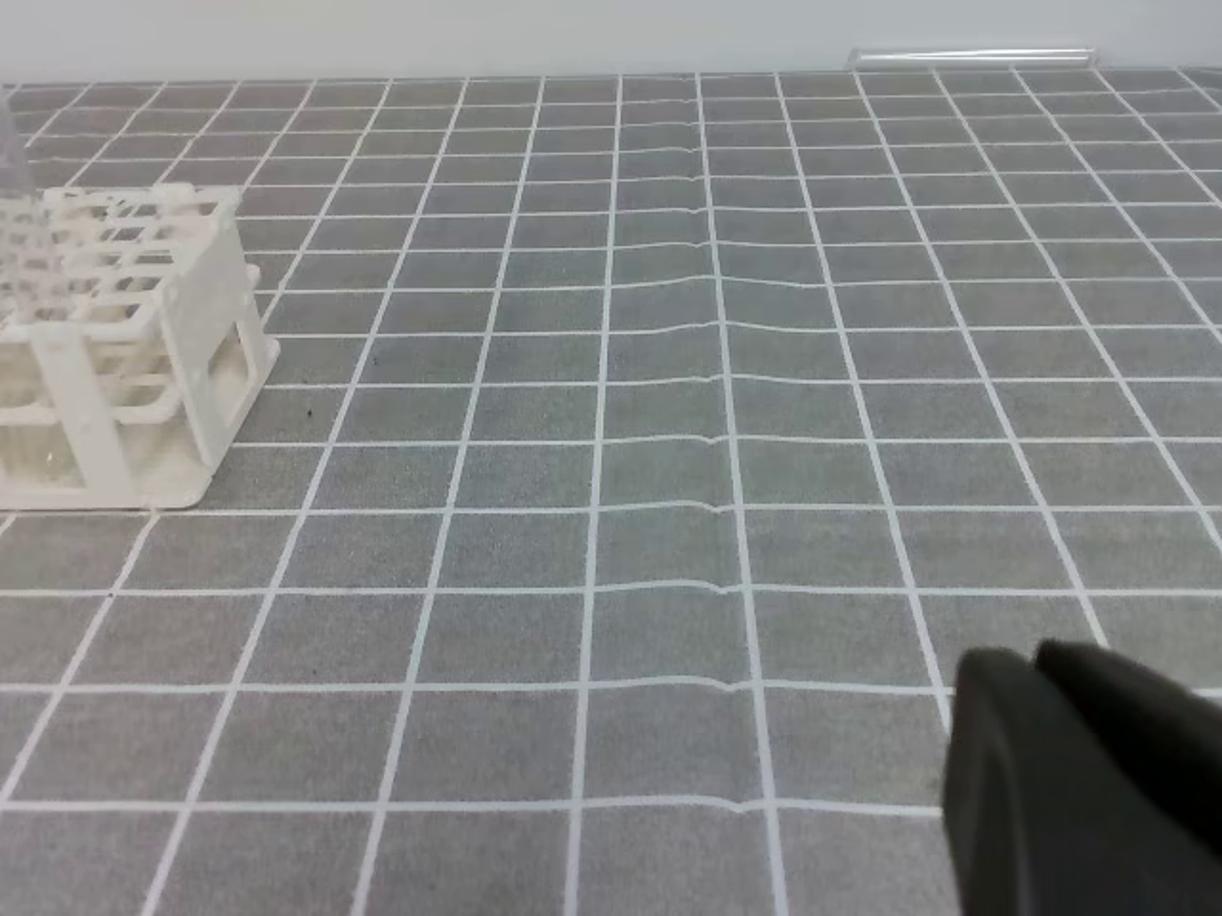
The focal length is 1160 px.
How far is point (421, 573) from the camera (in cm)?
35.4
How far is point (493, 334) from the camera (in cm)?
47.0
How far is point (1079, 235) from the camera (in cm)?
52.2
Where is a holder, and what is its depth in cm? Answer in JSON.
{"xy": [132, 363], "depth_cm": 36.2}
